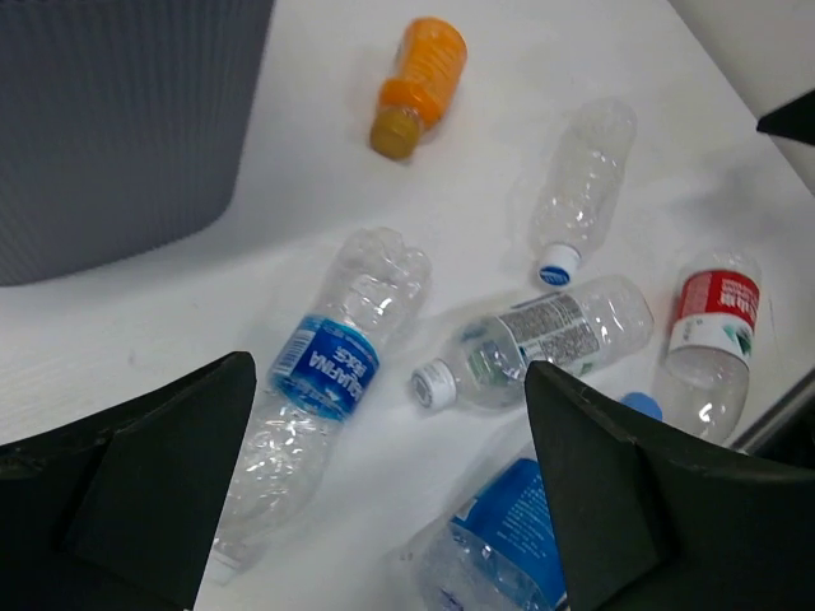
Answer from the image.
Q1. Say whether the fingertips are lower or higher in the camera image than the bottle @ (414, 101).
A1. Lower

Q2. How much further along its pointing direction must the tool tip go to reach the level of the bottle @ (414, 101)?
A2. Around 304 mm

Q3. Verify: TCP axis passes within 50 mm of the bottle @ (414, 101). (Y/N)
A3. N

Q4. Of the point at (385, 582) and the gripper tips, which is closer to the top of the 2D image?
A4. The gripper tips

